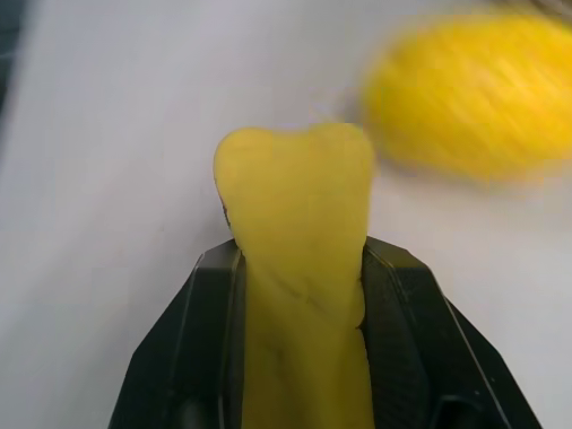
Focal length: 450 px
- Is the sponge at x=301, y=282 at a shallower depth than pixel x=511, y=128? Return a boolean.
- true
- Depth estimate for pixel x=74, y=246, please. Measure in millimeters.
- 166mm
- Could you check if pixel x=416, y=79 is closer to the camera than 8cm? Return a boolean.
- false
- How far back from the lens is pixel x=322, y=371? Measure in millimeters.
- 80mm
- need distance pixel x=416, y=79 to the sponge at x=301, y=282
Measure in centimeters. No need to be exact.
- 8cm
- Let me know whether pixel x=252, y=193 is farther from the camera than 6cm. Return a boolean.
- true
